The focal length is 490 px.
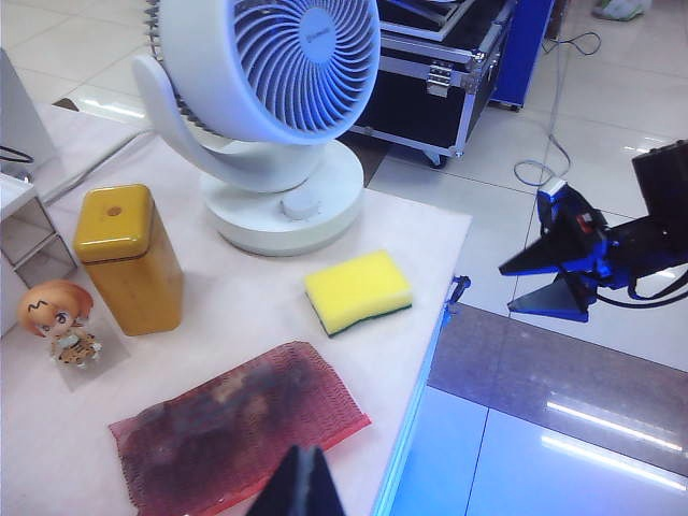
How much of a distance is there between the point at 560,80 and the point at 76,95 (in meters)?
2.365

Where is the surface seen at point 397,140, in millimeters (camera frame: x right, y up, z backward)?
(172, 467, -1911)

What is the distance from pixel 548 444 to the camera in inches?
47.55

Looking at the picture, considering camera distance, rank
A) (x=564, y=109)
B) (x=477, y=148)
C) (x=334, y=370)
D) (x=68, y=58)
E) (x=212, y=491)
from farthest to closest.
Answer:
(x=68, y=58) → (x=564, y=109) → (x=477, y=148) → (x=334, y=370) → (x=212, y=491)

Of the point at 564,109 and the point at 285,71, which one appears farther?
the point at 564,109

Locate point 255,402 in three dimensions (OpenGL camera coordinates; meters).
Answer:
(-0.087, -0.128, -0.436)

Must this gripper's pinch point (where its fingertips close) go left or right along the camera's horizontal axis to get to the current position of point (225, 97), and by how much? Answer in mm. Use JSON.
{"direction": "left", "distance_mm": 102}

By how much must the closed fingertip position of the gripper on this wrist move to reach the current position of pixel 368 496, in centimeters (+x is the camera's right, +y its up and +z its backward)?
(2.2, -16.1, -31.6)

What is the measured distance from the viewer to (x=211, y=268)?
1.906 feet

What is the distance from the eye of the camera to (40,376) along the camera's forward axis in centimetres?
48.3

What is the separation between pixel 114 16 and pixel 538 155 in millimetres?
2589

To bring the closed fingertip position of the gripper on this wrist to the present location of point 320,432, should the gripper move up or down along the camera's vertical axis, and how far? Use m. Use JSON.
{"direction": "down", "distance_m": 0.112}

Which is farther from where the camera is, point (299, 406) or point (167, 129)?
point (167, 129)

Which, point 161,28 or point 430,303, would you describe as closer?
point 161,28

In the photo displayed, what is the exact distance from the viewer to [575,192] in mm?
536

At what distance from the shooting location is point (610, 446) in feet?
3.958

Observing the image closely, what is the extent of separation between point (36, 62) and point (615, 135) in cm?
287.1

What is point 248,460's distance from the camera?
0.408 metres

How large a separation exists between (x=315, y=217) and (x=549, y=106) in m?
2.078

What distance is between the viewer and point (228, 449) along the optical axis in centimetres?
41.1

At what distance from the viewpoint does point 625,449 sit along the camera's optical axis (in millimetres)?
1201

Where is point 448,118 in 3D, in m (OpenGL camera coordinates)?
(0.344, 0.507, -1.761)

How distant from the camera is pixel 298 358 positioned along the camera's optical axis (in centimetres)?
46.4

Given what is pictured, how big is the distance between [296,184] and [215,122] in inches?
5.75

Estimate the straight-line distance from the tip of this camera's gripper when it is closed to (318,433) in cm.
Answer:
34.7

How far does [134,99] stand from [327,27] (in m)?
2.176

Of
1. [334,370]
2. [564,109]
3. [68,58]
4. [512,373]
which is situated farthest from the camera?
[68,58]
